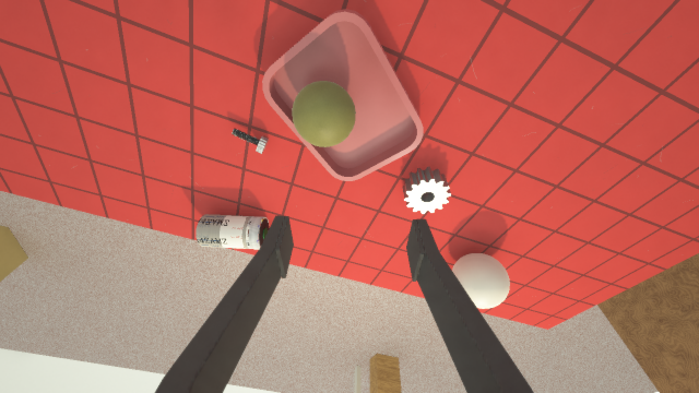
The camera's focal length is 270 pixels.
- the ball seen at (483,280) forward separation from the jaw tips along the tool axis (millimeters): 50
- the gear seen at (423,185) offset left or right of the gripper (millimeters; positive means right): +59
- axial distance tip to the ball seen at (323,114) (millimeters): 52
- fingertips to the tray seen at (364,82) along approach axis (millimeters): 92
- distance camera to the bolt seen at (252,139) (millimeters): 214
